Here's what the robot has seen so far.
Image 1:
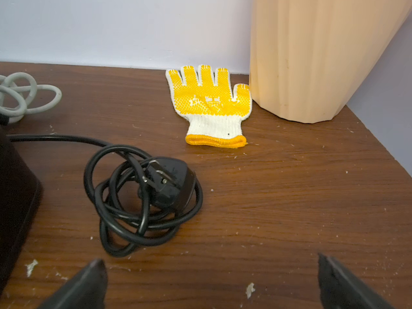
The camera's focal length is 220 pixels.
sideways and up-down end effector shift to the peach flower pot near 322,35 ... right 0.12 metres / up 0.08 metres
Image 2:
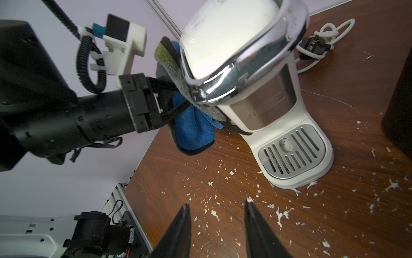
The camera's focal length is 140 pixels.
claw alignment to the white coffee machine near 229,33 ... right 0.01 metres / up 0.10 metres
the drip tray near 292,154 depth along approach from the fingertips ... 0.14 metres
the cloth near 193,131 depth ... 0.24 metres
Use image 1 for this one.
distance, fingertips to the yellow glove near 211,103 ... 0.26 metres
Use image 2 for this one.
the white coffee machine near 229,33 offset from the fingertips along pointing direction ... 0.08 metres
